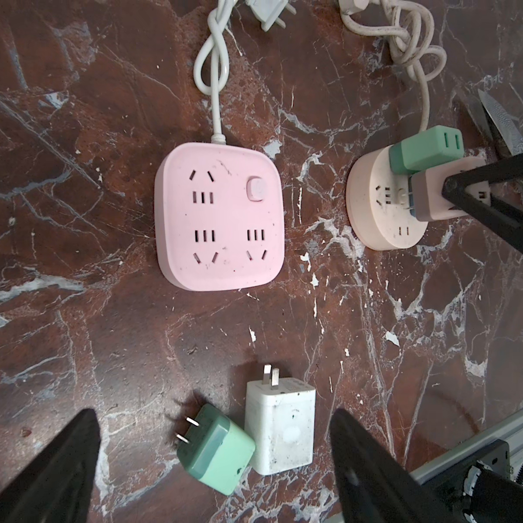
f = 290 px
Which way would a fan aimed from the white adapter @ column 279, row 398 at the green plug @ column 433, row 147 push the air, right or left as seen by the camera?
right

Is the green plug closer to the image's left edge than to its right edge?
no

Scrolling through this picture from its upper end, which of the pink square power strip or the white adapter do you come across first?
the pink square power strip

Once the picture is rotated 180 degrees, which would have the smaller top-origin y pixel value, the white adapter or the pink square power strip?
the white adapter

